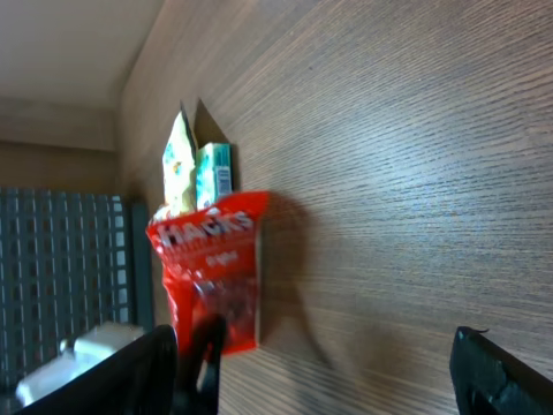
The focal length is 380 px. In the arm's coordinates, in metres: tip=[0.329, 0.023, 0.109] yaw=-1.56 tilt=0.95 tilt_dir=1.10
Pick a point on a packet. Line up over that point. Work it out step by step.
Packet: at (204, 241)
Where the gripper would land: (522, 277)
Gap right in the picture ≈ -0.241 m
Gap up in the picture ≈ -0.004 m
Picture right, in the arm's axes = (cos(yaw), sin(yaw)) = (cos(-1.56), sin(-1.56)) = (0.011, -1.000)
Picture up, in the arm's axes = (-sin(yaw), cos(yaw)) = (1.000, 0.011)
Move = gap right * picture right + gap up * picture up = -0.241 * (0.011, -1.000) + (-0.004) * (1.000, 0.011) = (-0.007, 0.241) m
Goal = tip + move = (0.329, 0.023) + (-0.007, 0.241) = (0.322, 0.264) m
Distance to move = sqrt((-0.007)^2 + 0.241^2) = 0.241 m
Lined up before moving (within 0.02 m)? 0.241 >= 0.02, so no
